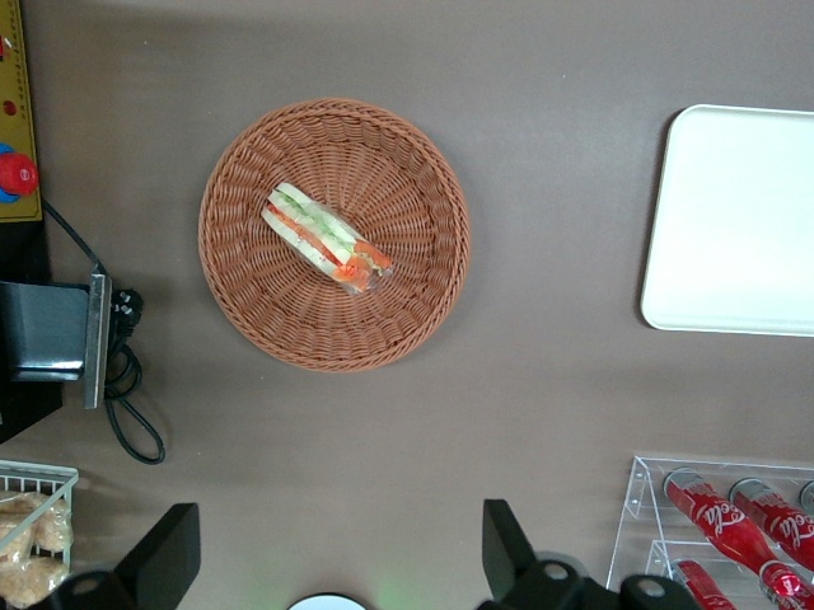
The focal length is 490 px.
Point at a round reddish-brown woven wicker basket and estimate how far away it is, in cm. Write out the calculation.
Location: (256, 179)
Edge pixels: (334, 99), (334, 371)
Span in the image = 371 - 99 = 272 px
Physical span ~ 29.4 cm
Distance = focal length * physical span / span in the image = 490 * 29.4 / 272 = 53.0 cm
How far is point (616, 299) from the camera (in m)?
0.612
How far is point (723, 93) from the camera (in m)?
0.565
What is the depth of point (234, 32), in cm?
53.6
